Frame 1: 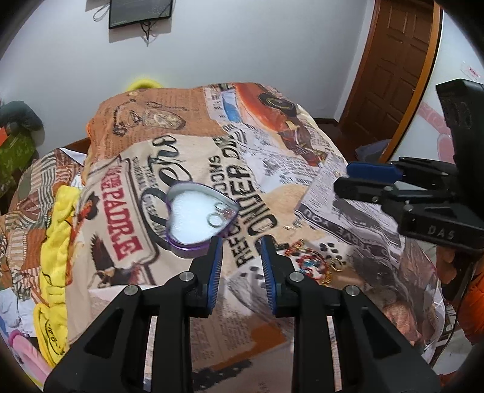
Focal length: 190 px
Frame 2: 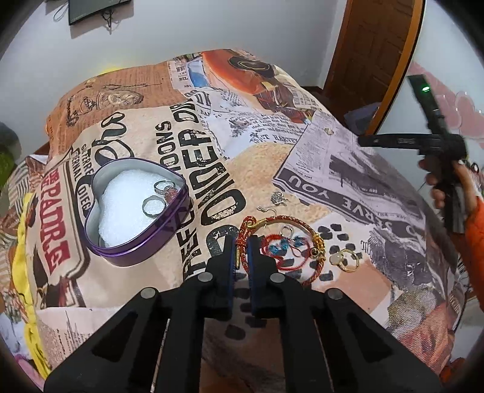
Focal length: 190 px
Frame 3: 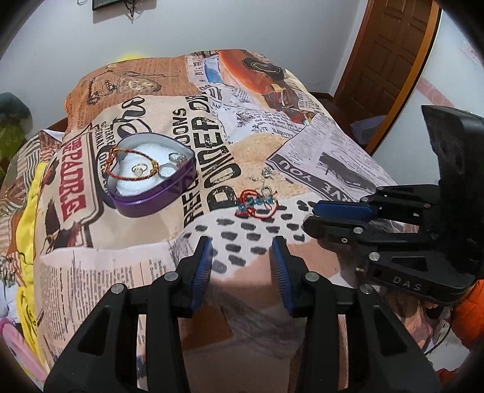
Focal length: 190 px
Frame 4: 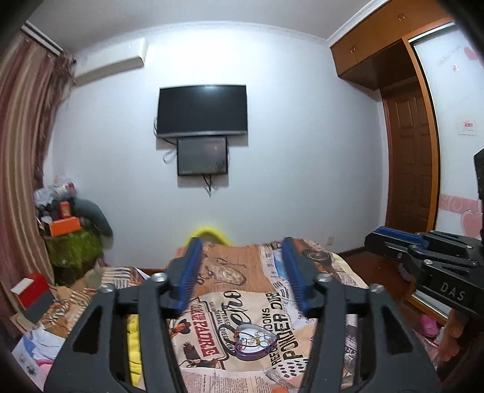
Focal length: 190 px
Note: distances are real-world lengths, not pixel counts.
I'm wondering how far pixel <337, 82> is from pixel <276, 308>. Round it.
2.15 m

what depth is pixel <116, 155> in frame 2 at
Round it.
0.19 m

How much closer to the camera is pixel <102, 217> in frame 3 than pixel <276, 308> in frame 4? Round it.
0.31 m

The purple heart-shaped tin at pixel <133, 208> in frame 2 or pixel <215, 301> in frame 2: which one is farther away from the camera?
The purple heart-shaped tin at pixel <133, 208> in frame 2

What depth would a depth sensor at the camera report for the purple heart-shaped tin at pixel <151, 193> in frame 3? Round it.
0.16 m

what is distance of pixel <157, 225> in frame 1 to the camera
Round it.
0.23 m

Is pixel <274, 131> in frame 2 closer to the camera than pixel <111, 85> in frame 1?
Yes

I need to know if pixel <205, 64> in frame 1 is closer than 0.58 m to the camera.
No

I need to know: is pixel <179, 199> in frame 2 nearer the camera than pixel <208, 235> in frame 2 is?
No

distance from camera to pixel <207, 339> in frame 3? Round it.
0.08 m

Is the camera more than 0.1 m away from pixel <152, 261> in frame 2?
Yes

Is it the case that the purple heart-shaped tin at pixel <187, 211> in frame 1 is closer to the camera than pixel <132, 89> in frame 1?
Yes

